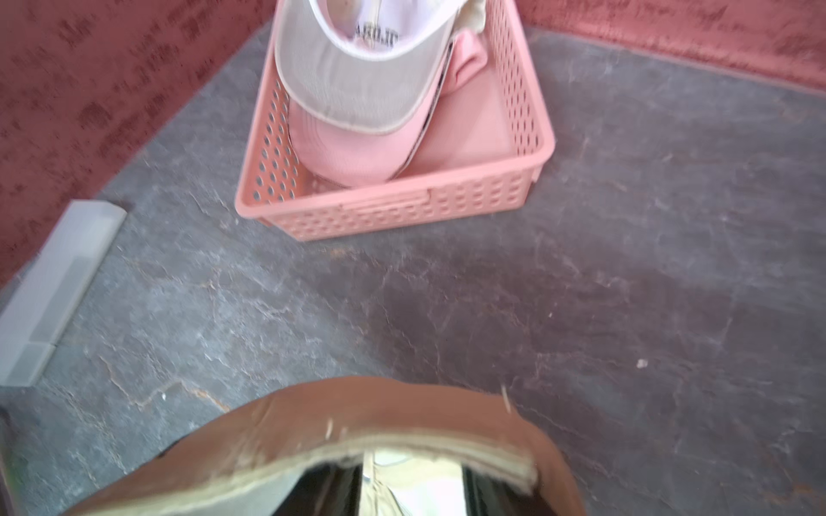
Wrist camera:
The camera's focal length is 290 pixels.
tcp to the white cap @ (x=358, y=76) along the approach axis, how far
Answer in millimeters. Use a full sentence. The approach-axis offset between the TCP and the white cap @ (x=358, y=76) is 298 mm.
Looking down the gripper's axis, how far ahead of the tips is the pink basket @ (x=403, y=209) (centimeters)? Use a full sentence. Moving straight along its axis, the tool tip reaches the level of the pink basket @ (x=403, y=209) after 18.6 cm.
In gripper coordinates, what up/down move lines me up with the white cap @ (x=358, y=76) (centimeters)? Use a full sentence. The up/down offset of the white cap @ (x=358, y=76) from the tool axis, in the end effector's frame, is 10.7 cm up.
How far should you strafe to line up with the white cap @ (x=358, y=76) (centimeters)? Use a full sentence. In the left-right direction, the white cap @ (x=358, y=76) is displaced from the claw by 5.7 cm left.
